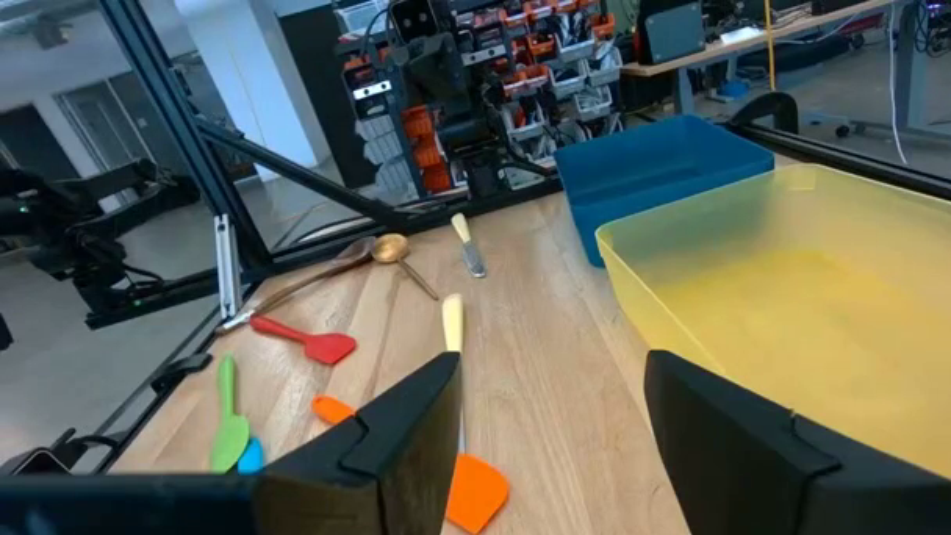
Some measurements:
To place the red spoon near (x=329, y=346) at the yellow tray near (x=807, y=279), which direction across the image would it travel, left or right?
right
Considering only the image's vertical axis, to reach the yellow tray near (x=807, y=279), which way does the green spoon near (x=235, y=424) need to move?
up
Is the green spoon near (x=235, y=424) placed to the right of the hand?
No.
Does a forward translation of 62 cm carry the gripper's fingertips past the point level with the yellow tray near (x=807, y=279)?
Yes.
